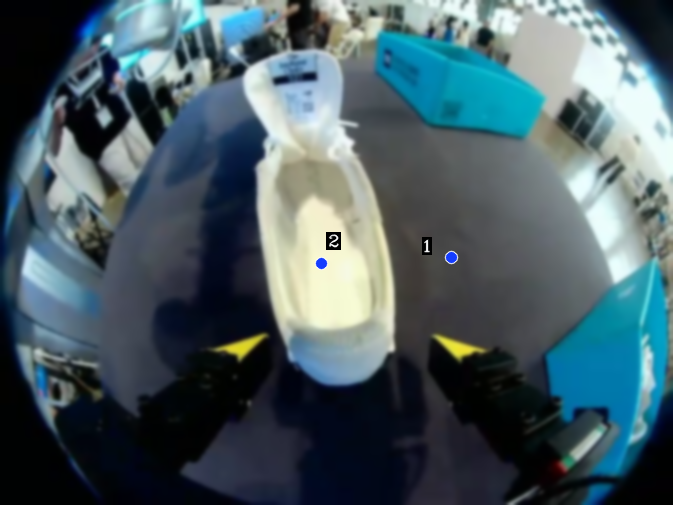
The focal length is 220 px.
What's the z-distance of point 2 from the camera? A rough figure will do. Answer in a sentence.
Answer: It's roughly 8 inches from the lens.
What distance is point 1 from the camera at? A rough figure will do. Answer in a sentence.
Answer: It's about 9 inches away.
